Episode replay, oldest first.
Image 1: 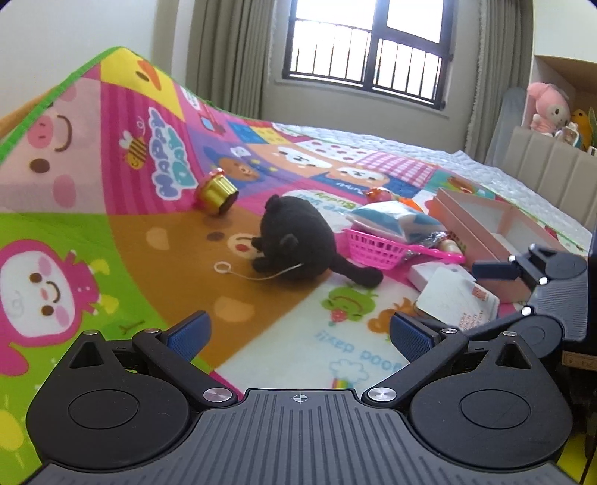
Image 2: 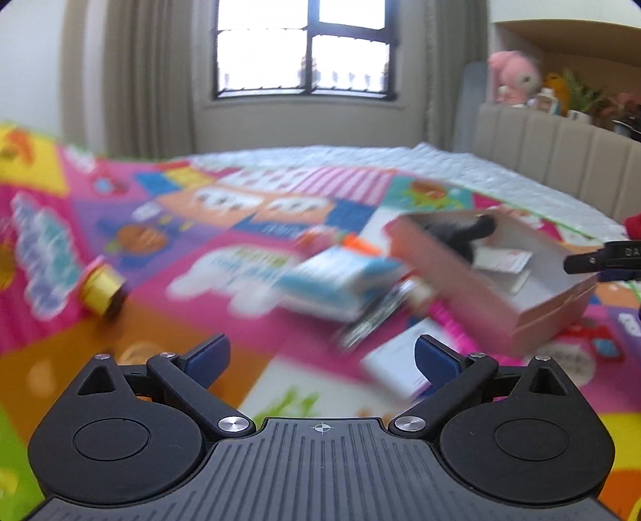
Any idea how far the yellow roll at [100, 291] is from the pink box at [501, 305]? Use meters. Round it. 0.35 m.
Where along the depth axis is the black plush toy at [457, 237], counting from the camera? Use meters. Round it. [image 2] 0.30 m.
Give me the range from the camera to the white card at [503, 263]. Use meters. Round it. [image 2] 0.35 m.
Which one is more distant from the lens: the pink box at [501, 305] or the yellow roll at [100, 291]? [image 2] The yellow roll.
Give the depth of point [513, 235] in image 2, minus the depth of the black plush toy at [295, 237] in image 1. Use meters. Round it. 0.12 m.
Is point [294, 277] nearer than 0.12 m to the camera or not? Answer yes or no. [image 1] No.
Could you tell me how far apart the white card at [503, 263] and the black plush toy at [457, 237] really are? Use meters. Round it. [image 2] 0.11 m.
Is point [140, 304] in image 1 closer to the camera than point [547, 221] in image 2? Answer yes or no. Yes.
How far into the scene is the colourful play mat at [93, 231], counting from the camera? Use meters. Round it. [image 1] 0.21 m.
